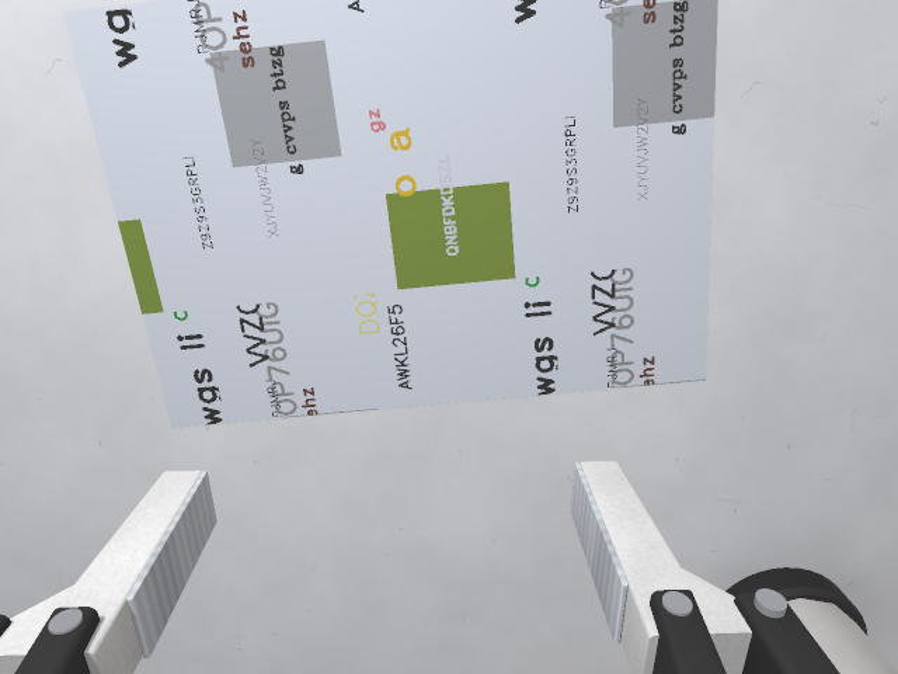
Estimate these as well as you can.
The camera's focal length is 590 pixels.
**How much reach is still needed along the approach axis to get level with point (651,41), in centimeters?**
18.9 cm

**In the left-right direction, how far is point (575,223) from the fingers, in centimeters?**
right 8.2 cm

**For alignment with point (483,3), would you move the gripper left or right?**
right

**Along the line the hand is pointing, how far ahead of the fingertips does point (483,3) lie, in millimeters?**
193 mm

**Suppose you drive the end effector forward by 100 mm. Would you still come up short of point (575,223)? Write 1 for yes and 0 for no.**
1

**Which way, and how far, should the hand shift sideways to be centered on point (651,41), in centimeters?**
right 11.2 cm

